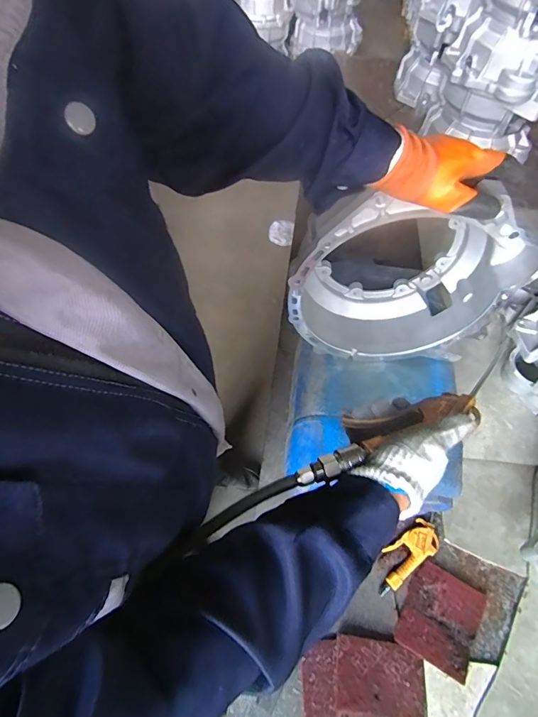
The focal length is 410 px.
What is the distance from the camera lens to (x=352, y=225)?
504 millimetres

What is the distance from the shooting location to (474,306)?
654 mm

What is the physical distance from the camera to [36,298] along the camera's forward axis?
16.4 cm

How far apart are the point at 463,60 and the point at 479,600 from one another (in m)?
1.303

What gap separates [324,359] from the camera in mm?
732

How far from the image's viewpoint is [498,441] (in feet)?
2.930

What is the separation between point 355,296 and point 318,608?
570 mm

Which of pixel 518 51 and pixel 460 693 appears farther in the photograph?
pixel 518 51

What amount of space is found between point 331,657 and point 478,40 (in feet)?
4.755

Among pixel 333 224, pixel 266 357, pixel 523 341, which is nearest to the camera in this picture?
pixel 333 224

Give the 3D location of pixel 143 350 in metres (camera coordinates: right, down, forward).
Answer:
(-0.066, -0.004, 0.216)

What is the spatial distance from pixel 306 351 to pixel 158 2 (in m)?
0.574

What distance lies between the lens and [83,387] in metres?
0.189

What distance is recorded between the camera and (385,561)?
0.784 m

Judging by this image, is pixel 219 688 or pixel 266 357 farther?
pixel 266 357

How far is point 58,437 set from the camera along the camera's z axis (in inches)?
6.71

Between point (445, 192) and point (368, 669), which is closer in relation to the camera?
point (445, 192)

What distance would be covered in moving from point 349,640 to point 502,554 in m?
0.335

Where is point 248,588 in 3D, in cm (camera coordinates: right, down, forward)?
(-1.3, 15.1, 27.0)

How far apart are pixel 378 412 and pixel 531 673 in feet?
2.133

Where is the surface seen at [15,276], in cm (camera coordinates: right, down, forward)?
(-9.4, -3.0, 15.3)

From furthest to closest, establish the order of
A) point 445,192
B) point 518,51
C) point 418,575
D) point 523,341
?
point 518,51 > point 523,341 > point 418,575 > point 445,192

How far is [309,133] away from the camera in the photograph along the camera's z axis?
0.359m
